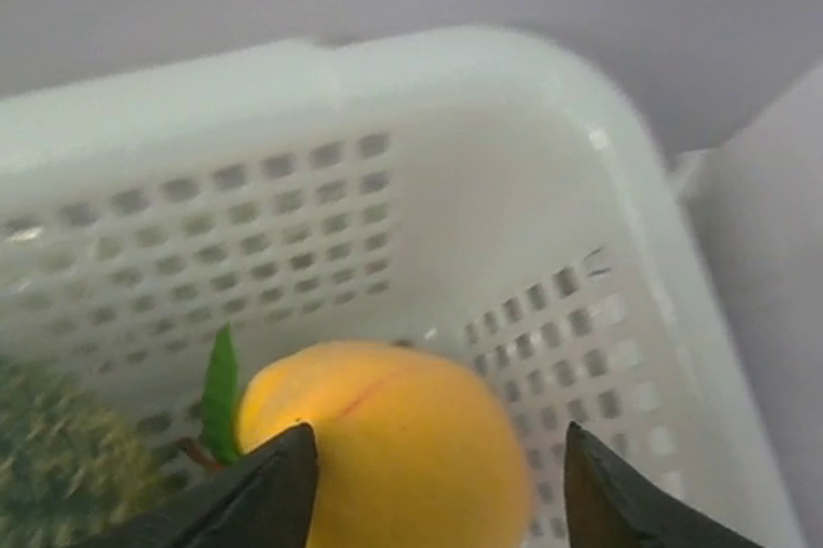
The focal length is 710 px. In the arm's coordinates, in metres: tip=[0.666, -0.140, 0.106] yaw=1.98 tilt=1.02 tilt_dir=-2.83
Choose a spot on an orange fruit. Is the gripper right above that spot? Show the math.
Orange fruit: pixel (425, 487)
Spot straight below the gripper: (434, 445)
Error right in the image ≈ -0.003 m
Error up in the image ≈ -0.009 m
Image right, in the arm's axes = (cos(yaw), sin(yaw)) = (cos(1.98), sin(1.98)) = (-0.398, 0.917)
Image up, in the arm's axes = (-sin(yaw), cos(yaw)) = (-0.917, -0.398)
Move = error right × image right + error up × image up = -0.003 × (-0.398, 0.917) + (-0.009) × (-0.917, -0.398) = (0.009, 0.001) m
Target = tip + move = (0.666, -0.140) + (0.009, 0.001) = (0.675, -0.139) m
Length of the move = √(0.009² + 0.001²) = 0.009 m
Lined up (within 0.02 m)? 0.009 < 0.02, so yes
